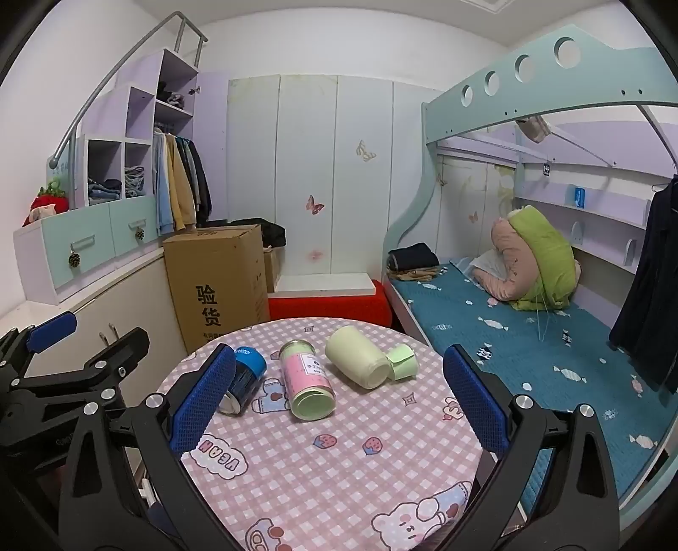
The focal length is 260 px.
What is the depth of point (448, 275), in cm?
174.7
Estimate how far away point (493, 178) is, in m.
1.737
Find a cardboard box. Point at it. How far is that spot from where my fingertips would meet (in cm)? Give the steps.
Where the fingertips would meet: pixel (341, 344), depth ≈ 12.9 cm
Cardboard box: pixel (271, 255), depth ≈ 154.8 cm
Forward = object depth − fingertip depth = 154.8 − 12.9 = 141.9 cm
Right of the fingertips ≈ -41.3 cm
Down from the fingertips ≈ -14.4 cm
Total distance = √(forward² + right² + down²) = √(141.9² + (-41.3)² + (-14.4)²) = 148.5 cm
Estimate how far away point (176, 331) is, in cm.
116.9
